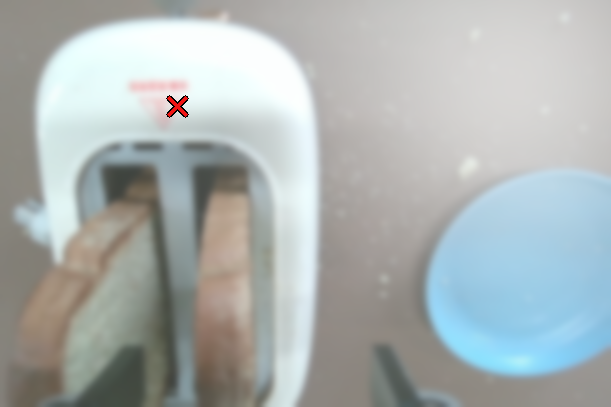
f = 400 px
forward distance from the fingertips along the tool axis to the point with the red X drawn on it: 1.1 centimetres
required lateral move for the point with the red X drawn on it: Left
